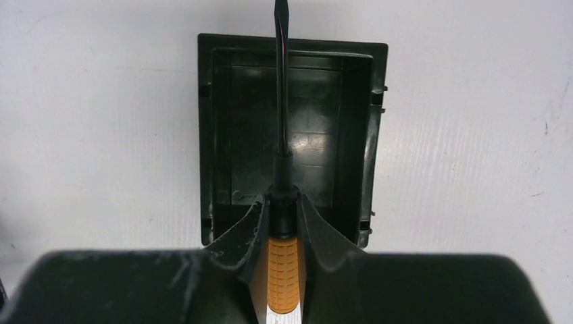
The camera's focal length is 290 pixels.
> Which sits closer to the camera, point column 207, row 153 or the black bin seen at column 352, row 134, in this frame? Return JSON.
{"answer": "point column 207, row 153"}
> Estimate how far from the lens point column 264, row 144 is. I need it in meters. Return JSON.
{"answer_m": 0.274}
> Find the screwdriver. Give the pixel, then the depth in meters. Return JSON.
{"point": [282, 270], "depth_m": 0.144}
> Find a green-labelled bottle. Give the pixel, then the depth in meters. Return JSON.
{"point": null, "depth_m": null}
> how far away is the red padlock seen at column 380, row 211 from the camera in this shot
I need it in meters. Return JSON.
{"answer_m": null}
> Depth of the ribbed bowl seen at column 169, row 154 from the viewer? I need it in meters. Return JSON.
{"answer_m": null}
> Which is the more faraway one, point column 269, row 43 or point column 407, row 32? Return JSON.
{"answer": "point column 407, row 32"}
